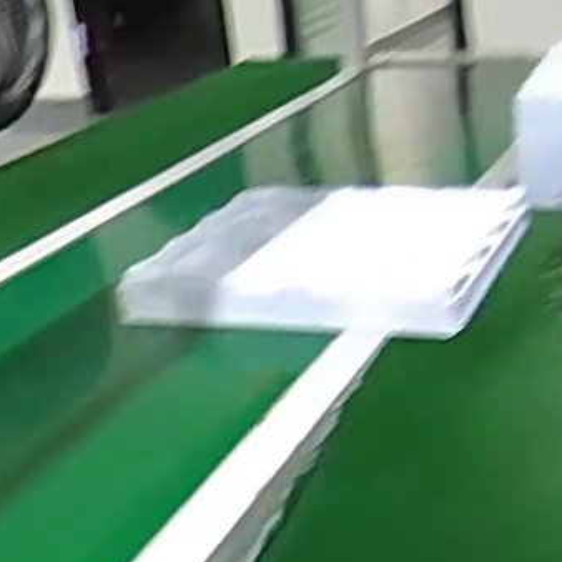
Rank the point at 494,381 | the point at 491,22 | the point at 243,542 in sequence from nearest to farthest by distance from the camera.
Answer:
the point at 243,542 → the point at 494,381 → the point at 491,22

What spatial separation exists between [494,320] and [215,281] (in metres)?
0.25

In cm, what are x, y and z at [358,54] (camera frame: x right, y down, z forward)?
(13.0, -36.9, 175.1)

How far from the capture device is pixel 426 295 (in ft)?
2.72

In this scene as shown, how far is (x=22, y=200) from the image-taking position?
1588 millimetres

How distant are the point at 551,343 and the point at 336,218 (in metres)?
0.29

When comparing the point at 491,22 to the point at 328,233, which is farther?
the point at 491,22

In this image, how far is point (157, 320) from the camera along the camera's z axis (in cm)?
91.3

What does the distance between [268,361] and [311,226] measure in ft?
0.62

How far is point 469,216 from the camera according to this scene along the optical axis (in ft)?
3.16

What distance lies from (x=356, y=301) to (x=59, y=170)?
2.957ft

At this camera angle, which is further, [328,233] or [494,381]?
[328,233]

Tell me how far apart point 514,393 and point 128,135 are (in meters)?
1.10

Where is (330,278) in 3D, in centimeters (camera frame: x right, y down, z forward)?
(4.2, -0.1, 89.1)

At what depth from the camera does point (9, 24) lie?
1541 millimetres

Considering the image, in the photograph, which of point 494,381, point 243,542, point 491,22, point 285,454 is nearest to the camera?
point 243,542

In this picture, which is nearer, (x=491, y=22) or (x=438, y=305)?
(x=438, y=305)

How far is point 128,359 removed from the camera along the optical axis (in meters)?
0.89

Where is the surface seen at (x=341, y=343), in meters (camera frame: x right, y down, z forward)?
(0.049, 0.051, 0.836)

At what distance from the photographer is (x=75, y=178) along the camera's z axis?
1.63m

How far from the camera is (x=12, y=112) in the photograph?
157.6cm

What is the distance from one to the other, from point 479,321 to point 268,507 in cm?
31.0

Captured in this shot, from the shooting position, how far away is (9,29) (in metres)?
1.54
